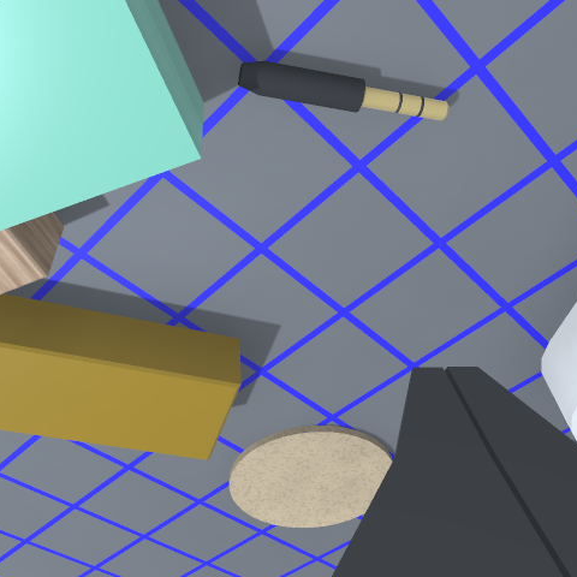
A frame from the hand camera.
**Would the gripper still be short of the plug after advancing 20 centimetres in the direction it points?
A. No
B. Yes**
A.

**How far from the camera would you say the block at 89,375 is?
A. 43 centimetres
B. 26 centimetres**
B.

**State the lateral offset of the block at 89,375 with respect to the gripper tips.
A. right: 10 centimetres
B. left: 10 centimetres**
B.

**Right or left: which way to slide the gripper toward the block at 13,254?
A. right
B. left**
B.

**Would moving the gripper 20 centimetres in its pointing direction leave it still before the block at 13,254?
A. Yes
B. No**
B.

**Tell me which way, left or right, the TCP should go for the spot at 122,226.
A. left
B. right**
A.

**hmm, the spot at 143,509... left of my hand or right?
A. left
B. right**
A.

